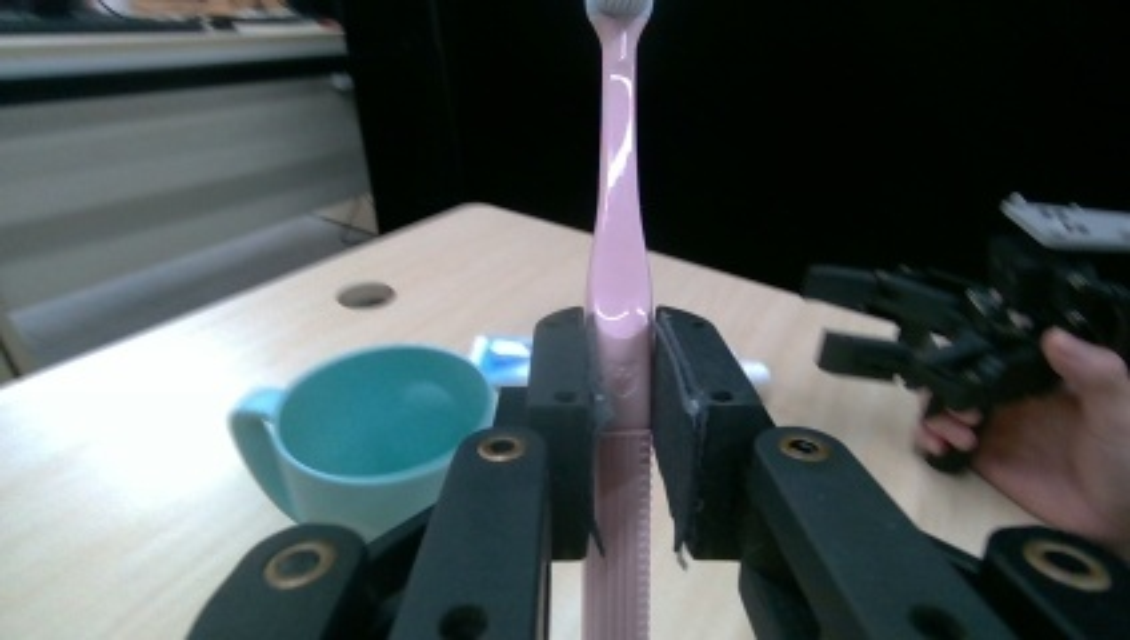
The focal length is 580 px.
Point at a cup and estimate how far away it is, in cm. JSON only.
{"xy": [350, 436], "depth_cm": 26.7}
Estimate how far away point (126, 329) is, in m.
1.431
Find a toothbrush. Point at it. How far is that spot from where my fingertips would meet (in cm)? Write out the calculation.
Where the fingertips would meet: pixel (614, 358), depth ≈ 11.4 cm
Toothbrush: pixel (616, 305), depth ≈ 10.0 cm
Ahead = object depth - fingertip depth = 10.0 - 11.4 = -1.4 cm
Right of the fingertips ≈ -0.1 cm
Down from the fingertips ≈ -1.0 cm
Distance = √(ahead² + right² + down²) = √((-1.4)² + (-0.1)² + (-1.0)²) = 1.7 cm
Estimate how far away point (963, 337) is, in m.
0.298
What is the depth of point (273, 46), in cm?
115.9
